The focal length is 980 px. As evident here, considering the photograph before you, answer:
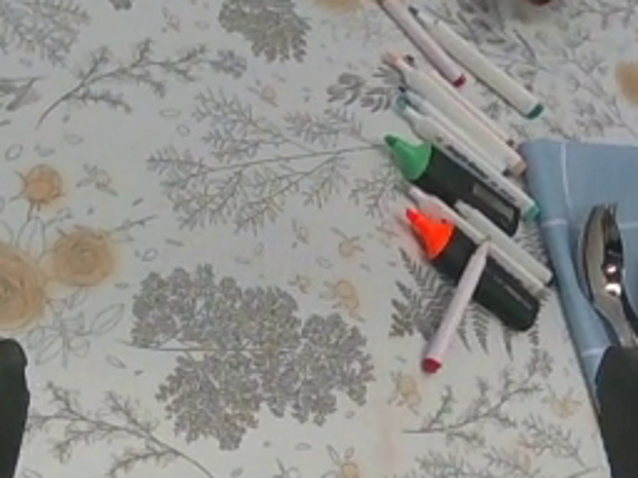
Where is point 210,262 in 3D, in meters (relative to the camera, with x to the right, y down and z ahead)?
(-0.053, 0.012, 0.483)

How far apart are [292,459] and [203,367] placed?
0.201 feet

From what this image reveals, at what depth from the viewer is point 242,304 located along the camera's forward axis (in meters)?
0.48

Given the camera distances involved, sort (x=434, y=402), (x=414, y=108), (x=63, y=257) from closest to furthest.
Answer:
1. (x=63, y=257)
2. (x=434, y=402)
3. (x=414, y=108)

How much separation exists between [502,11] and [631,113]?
12.3 centimetres

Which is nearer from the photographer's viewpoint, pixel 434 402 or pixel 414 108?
pixel 434 402

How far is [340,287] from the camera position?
516 mm

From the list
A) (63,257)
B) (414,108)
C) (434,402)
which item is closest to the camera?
(63,257)

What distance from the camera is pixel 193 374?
0.46m

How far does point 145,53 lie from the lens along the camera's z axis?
511 mm

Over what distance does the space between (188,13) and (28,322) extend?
0.20 meters

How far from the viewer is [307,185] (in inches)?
20.95

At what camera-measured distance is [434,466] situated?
0.50 m

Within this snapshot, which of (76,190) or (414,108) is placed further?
(414,108)

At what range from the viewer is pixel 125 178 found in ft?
1.56

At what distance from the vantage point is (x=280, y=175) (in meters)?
0.52

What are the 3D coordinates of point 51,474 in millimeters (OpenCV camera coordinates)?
(-111, 98, 406)

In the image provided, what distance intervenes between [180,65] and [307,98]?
7.7 centimetres

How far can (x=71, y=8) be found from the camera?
0.50m

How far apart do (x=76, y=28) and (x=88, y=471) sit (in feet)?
0.73

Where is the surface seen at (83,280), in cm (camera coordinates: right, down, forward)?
(-10.7, 1.9, 44.6)

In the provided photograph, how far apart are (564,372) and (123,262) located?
0.27 m
